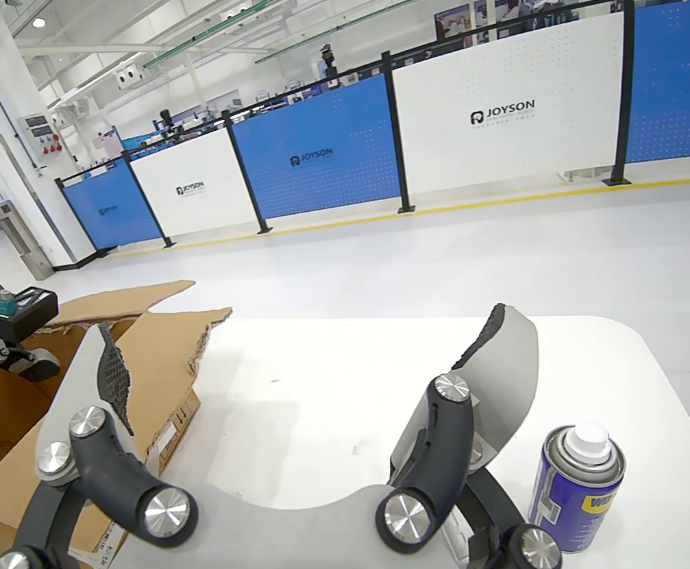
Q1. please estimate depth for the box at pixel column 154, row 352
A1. Approx. 289mm.

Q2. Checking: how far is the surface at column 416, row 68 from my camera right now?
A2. Approx. 2350mm.

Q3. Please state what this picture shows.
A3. The picture shows a two-fingered gripper over a white table that holds a spray can, with an open cardboard box to the left and a row of blue and white partition panels in the background.

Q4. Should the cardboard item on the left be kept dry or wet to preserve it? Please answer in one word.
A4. Dry

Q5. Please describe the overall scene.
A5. A gripper with two grey fingers extends over a white table in a bright indoor industrial space. An open cardboard box is on the left, and a blue can with a white cap stands on the right. Beyond a pale floor with a yellow line, blue and white panels bearing the name JOYSON separate off an area containing equipment.

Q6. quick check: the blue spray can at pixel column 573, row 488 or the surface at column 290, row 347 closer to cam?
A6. The blue spray can at pixel column 573, row 488.

